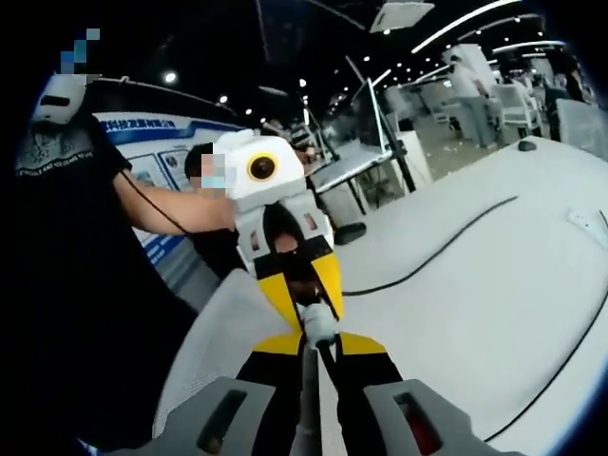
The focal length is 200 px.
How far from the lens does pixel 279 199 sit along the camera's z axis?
19.9cm

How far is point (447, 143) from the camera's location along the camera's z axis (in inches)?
117.75

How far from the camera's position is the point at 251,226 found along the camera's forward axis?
0.18 metres

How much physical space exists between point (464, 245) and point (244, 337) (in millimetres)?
429

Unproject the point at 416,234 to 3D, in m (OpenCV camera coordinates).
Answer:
(0.237, -0.004, 0.418)

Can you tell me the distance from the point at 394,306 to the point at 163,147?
6.872 feet

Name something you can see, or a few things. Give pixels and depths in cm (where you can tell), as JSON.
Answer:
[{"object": "dark strand", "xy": [330, 362]}, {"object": "gland", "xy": [319, 324], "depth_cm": 10.5}]

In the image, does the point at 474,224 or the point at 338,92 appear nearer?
the point at 474,224

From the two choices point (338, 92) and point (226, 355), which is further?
point (338, 92)

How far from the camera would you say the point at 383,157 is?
0.54 m

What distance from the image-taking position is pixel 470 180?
46.5 cm

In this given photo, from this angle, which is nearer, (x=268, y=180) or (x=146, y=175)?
(x=268, y=180)

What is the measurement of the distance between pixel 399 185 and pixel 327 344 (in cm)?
224.1

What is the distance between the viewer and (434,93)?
295.9 cm

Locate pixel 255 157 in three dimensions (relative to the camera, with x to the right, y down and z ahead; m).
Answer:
(-0.050, -0.068, 0.160)

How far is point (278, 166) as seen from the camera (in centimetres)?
17.1

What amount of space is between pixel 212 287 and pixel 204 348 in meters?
1.50

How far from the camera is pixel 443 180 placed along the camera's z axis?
0.55m
